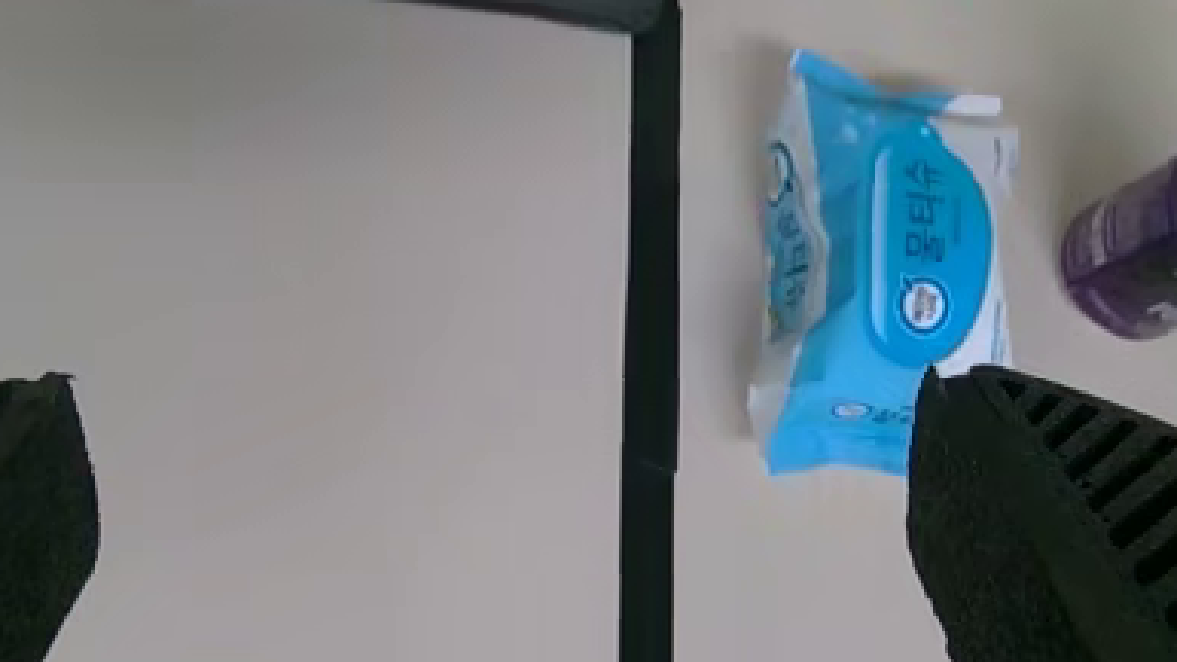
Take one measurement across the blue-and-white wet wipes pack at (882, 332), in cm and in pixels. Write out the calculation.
Actual size ≈ 12.9 cm
Edges: (873, 469), (899, 94)
Size in pixels = √((899 − 873)² + (469 − 94)²) = 376 px
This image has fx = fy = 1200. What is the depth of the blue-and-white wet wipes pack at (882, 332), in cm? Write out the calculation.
Depth = focal length × actual size ÷ size in pixels = 1200 × 12.9 ÷ 376 = 41.2 cm
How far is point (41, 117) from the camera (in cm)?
39.5
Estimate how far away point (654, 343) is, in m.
0.420
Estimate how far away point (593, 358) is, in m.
0.414
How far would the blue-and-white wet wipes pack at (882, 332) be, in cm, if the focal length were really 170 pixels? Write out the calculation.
Depth = focal length × actual size ÷ size in pixels = 170 × 12.9 ÷ 376 = 5.8 cm
